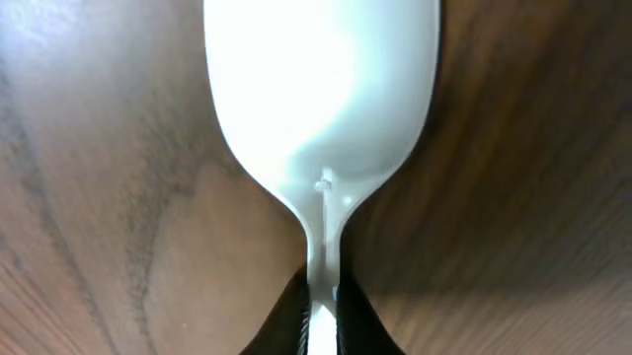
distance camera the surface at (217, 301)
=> Depth: 10.0 cm.
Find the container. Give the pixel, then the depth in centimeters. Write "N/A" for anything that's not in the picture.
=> N/A
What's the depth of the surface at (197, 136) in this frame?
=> About 6.2 cm from the camera.
